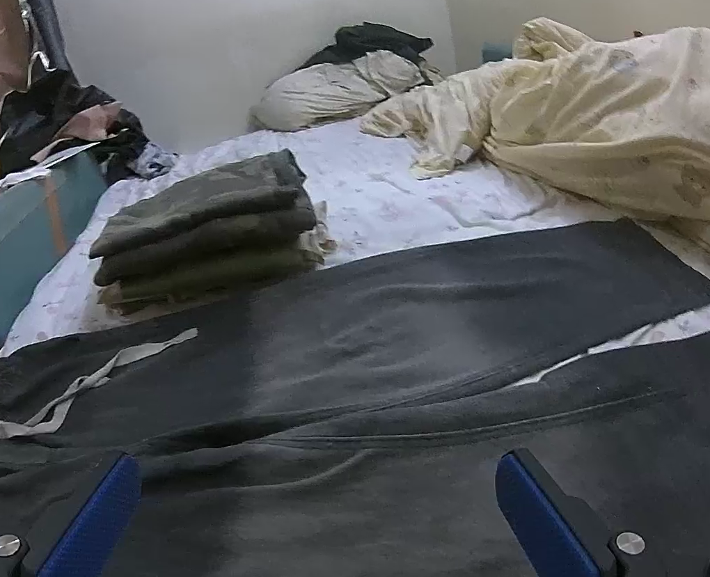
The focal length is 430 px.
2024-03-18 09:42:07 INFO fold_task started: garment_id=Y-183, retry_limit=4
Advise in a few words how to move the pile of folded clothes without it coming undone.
Support it from underneath, keeping it level.
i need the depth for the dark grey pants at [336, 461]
30.3 cm.
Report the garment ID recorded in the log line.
Y-183
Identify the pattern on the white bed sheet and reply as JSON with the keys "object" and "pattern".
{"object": "white bed sheet", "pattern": "faint floral print"}
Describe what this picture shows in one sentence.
A gripper with two blue-padded fingers is over a bed where dark grey pants are laid flat, with a stack of folded clothes and crumpled bedding behind them.
